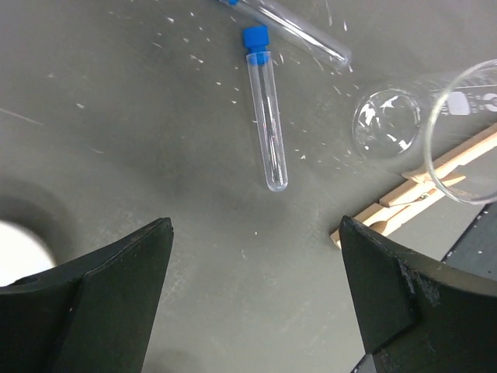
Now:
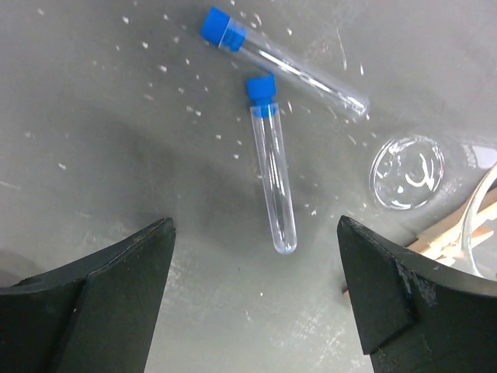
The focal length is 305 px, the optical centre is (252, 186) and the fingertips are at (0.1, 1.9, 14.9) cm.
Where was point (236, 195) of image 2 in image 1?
[234, 137]
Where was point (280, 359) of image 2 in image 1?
[274, 298]
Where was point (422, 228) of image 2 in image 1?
[406, 171]
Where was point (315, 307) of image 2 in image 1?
[305, 248]
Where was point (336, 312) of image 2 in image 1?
[324, 253]
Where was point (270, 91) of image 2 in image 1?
[264, 40]
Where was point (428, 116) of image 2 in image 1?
[405, 71]
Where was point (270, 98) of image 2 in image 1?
[264, 47]
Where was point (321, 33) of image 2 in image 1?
out of view
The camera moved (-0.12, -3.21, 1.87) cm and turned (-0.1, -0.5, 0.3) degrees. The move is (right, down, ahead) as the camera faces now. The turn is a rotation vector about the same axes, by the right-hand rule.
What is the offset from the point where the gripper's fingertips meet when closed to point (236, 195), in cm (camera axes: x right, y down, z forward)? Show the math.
Match in image 1: (234, 137)
Lens distortion: small
With the camera's turn undone = (234, 137) rotated by (0.1, 0.5, -0.3) degrees = (236, 137)
Parallax in y = 137 - 195 = -58 px
Pixels from centre = 137 - 186 = -49 px
Depth = (focal length · move down - pixels from centre · move ahead) / parallax = (305 · (-3.21) - (-49) · 1.87) / (-58) = (-979.05 - (-91.63)) / (-58) = -887.42 / (-58) = 15.3 cm
Right of the camera = (x - centre x) · depth / focal length = (236 - 252) · 15.3 / 305 = -0.8 cm
Down from the camera = (y - centre y) · depth / focal length = (195 - 186) · 15.3 / 305 = 0.5 cm
From the fingertips = (right, down, depth) - fingertips = (-0.8, 0.5, 15.3) - (0.1, 1.9, 14.9) = (-0.9, -1.4, 0.4) cm
Would closing now pinch that exact spot? maybe
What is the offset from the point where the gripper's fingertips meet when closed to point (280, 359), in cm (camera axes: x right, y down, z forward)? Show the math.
Match in image 1: (274, 298)
Lens distortion: small
With the camera's turn undone = (274, 298) rotated by (0.1, 0.5, -0.3) degrees = (277, 297)
Parallax in y = 297 - 359 = -62 px
Pixels from centre = 297 - 186 = 111 px
Depth = (focal length · move down - pixels from centre · move ahead) / parallax = (305 · (-3.21) - 111 · 1.87) / (-62) = (-979.05 - 207.57) / (-62) = -1186.62 / (-62) = 19.1 cm
Right of the camera = (x - centre x) · depth / focal length = (280 - 252) · 19.1 / 305 = 1.8 cm
Down from the camera = (y - centre y) · depth / focal length = (359 - 186) · 19.1 / 305 = 10.8 cm
From the fingertips = (right, down, depth) - fingertips = (1.8, 10.8, 19.1) - (0.1, 1.9, 14.9) = (1.7, 8.9, 4.2) cm
Would closing now pinch that exact spot? no
